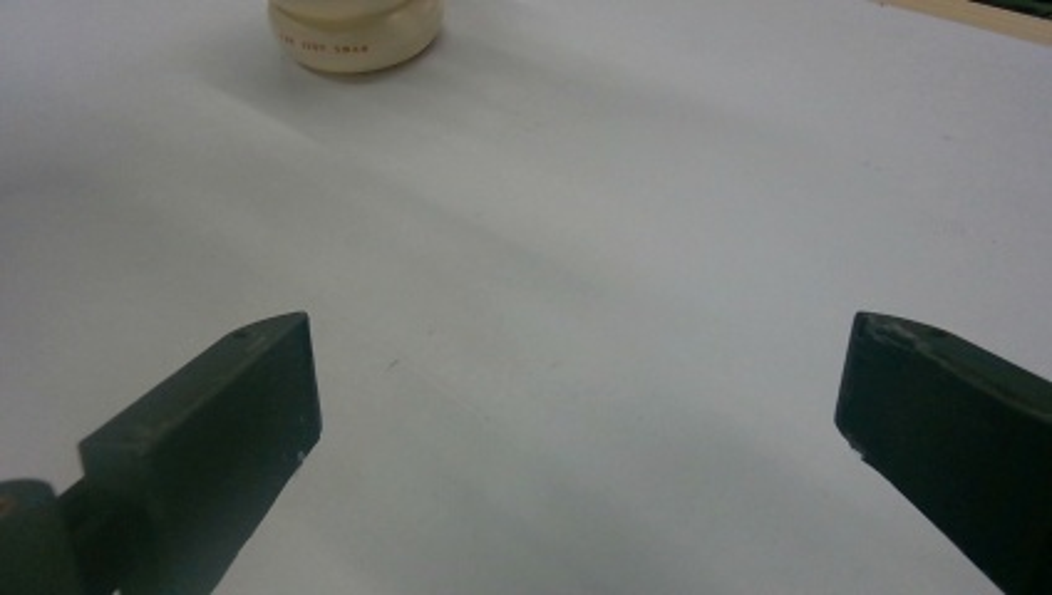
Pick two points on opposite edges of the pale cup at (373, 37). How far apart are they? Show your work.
True size ≈ 9.0 cm
Edge pixels: (276, 37), (437, 37)
Size in the image = 437 - 276 = 161 px
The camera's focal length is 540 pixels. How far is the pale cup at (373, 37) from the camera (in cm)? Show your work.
Distance = focal length · true size / size in the image = 540 · 9.0 / 161 = 30.2 cm
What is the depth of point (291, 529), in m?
0.167
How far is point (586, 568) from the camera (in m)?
0.159
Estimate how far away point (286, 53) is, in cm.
33.2
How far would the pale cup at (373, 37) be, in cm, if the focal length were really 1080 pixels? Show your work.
Distance = focal length · true size / size in the image = 1080 · 9.0 / 161 = 60.4 cm
